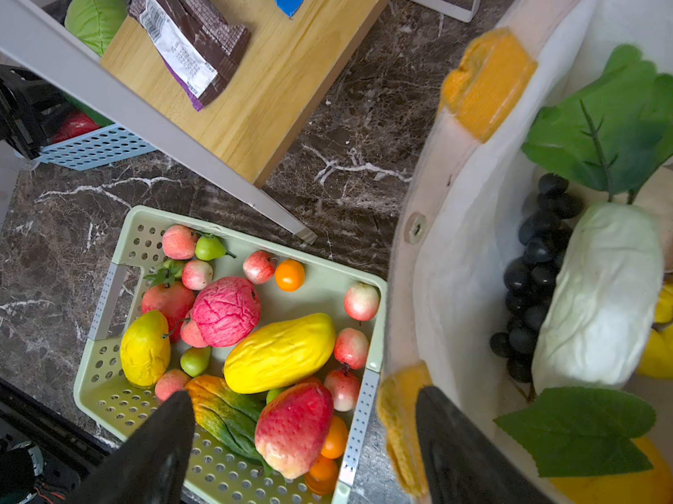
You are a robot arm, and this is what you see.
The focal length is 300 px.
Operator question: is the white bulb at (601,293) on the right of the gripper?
yes

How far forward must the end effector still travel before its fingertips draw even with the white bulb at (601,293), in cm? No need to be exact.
Around 7cm forward.

